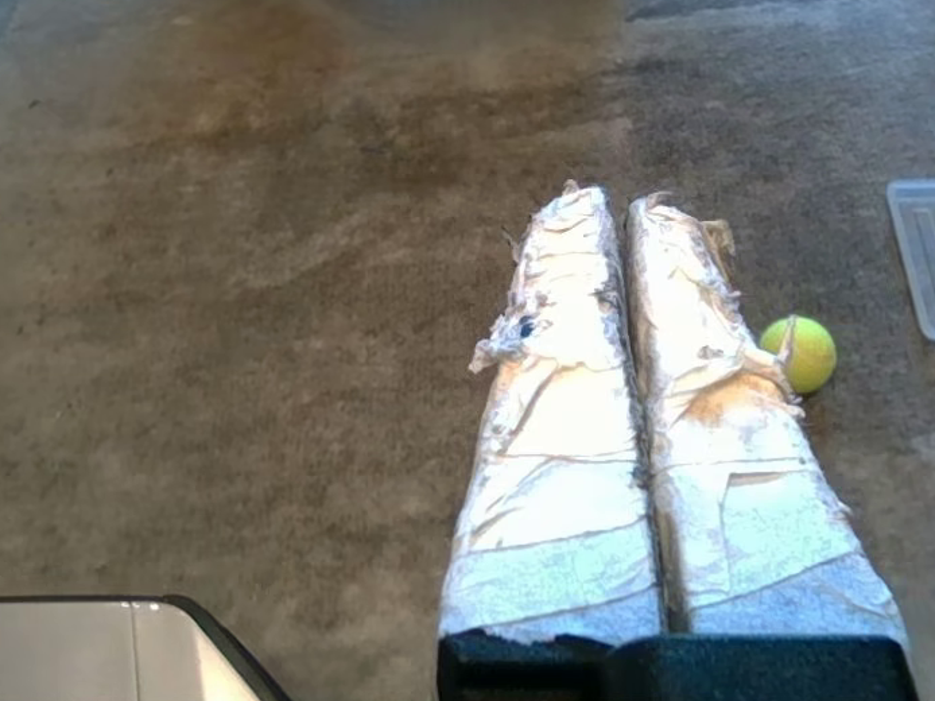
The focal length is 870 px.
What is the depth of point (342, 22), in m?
1.077
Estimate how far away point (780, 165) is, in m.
0.907
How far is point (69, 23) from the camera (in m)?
1.113
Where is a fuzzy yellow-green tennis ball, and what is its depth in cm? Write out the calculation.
Position in the image: (813, 360)
Endpoints: (780, 319), (826, 381)
Size in pixels = √((826 - 780)² + (381 - 319)²) = 77 px
Physical size ≈ 6.3 cm
Distance = focal length · physical size / size in pixels = 870 · 6.3 / 77 = 71.2 cm
